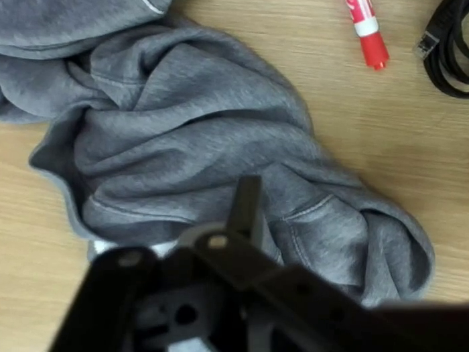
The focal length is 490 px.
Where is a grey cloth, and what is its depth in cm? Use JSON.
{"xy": [176, 114], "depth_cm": 34.2}
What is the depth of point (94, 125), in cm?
37.6
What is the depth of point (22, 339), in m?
0.544
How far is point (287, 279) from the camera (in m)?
0.094
